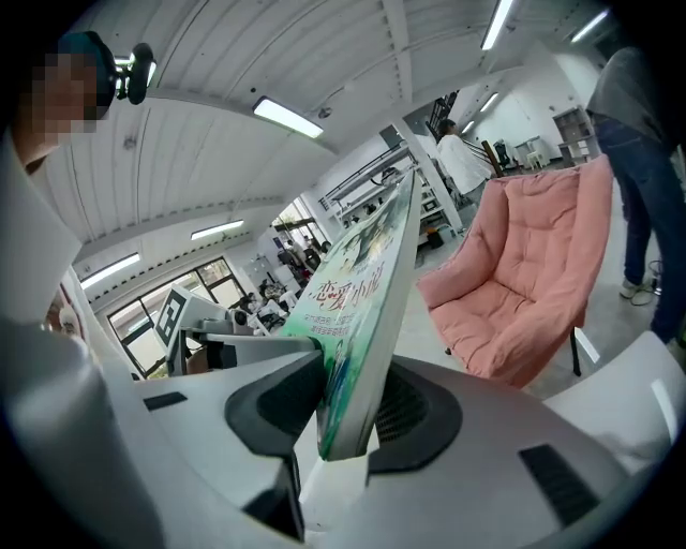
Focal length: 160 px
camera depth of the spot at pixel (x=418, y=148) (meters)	2.43
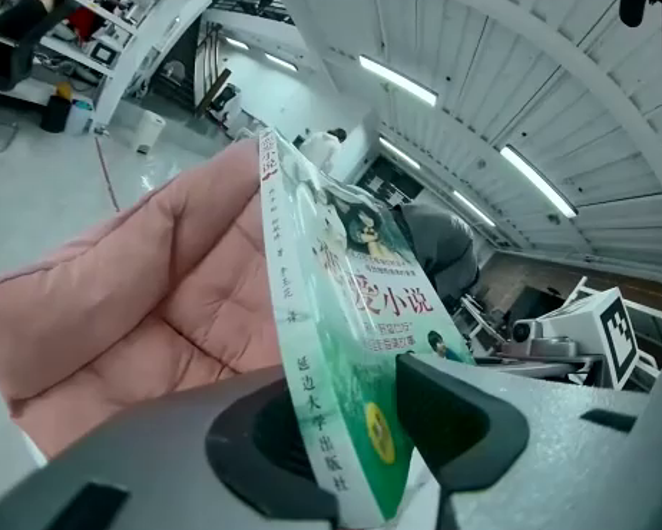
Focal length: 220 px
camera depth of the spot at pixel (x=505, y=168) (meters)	2.47
